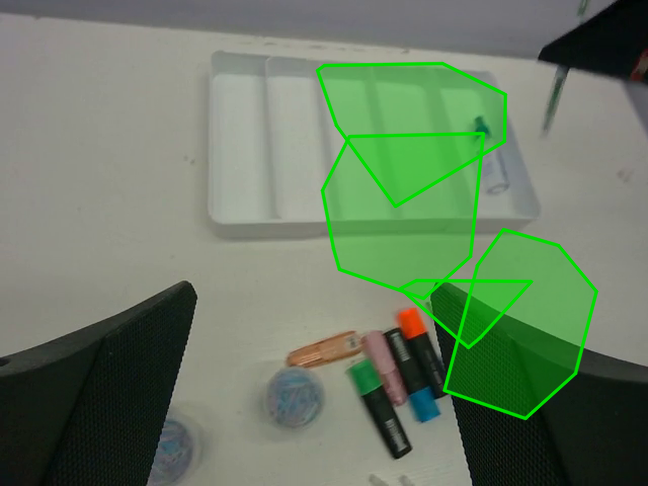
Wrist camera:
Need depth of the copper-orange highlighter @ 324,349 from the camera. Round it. Approximately 0.44 m
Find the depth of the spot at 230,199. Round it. Approximately 0.50 m
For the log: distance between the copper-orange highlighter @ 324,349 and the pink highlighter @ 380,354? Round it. Approximately 0.06 m
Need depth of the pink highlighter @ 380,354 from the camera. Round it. Approximately 0.45 m
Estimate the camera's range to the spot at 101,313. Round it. Approximately 0.42 m
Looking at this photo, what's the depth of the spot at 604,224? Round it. Approximately 0.61 m
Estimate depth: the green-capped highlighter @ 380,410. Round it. Approximately 0.42 m
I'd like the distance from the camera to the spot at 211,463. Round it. Approximately 0.39 m
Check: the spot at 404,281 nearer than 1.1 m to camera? Yes
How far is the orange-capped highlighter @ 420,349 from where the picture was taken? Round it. Approximately 0.46 m
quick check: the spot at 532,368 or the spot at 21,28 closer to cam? The spot at 532,368
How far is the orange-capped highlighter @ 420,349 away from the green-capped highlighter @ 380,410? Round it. Approximately 0.08 m
